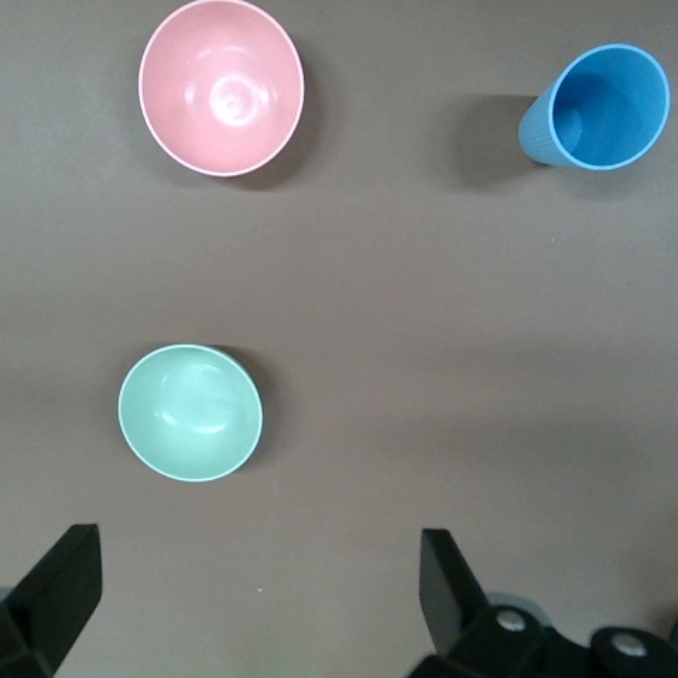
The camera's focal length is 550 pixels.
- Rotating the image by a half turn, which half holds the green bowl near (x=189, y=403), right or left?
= right
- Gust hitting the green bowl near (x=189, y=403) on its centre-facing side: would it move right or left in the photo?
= left
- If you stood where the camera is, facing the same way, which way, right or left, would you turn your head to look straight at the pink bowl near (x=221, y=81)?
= left
